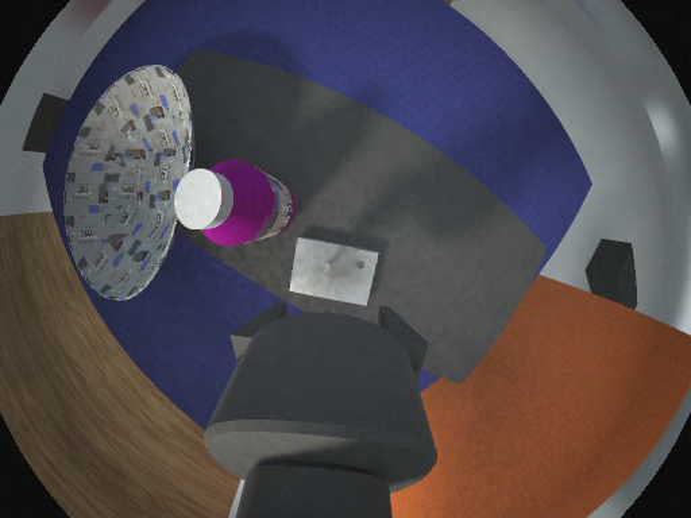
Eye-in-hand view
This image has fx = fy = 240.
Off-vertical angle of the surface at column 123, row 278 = 34 degrees
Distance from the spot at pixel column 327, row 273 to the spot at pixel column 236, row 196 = 11.2 centimeters
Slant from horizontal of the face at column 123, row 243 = 50 degrees
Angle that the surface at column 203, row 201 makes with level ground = 0 degrees
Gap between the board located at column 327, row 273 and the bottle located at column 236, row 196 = 1.4 centimeters
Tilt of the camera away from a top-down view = 9 degrees
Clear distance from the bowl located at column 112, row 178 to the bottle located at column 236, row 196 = 0.8 centimeters
